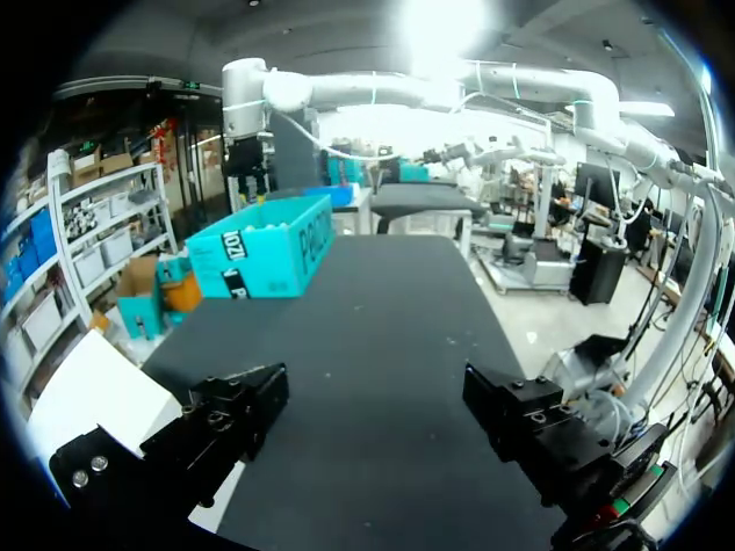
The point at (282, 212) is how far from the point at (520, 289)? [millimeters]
1845 millimeters
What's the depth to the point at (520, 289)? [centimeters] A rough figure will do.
174 centimeters
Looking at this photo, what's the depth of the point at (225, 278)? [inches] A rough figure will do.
20 inches
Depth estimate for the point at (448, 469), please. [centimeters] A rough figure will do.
19 centimeters
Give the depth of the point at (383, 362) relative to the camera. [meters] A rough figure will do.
0.34 meters
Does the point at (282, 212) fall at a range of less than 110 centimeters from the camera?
Yes
